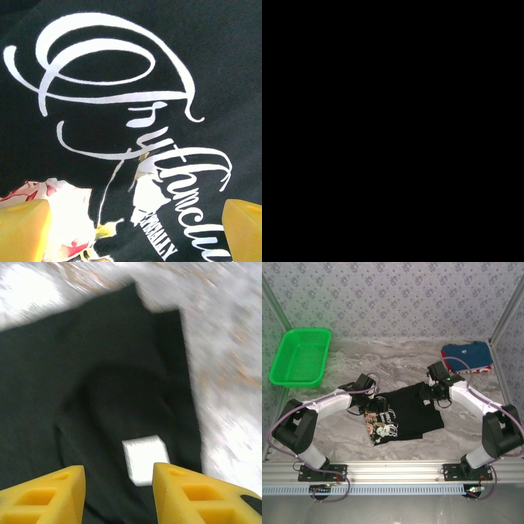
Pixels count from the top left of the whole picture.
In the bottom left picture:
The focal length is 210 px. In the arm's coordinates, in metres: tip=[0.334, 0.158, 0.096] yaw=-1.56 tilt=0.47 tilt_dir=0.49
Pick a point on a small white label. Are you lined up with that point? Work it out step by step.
Small white label: pixel (144, 458)
Spot straight below the gripper: (138, 440)
Error right in the image ≈ 0.004 m
Error up in the image ≈ -0.013 m
Image right, in the arm's axes = (cos(yaw), sin(yaw)) = (cos(-1.56), sin(-1.56)) = (0.011, -1.000)
Image up, in the arm's axes = (-sin(yaw), cos(yaw)) = (1.000, 0.011)
Move = error right × image right + error up × image up = 0.004 × (0.011, -1.000) + (-0.013) × (1.000, 0.011) = (-0.013, -0.004) m
Target = tip + move = (0.334, 0.158) + (-0.013, -0.004) = (0.321, 0.154) m
Length of the move = √((-0.013)² + (-0.004)²) = 0.014 m
Lined up (within 0.02 m)? 0.014 < 0.02, so yes
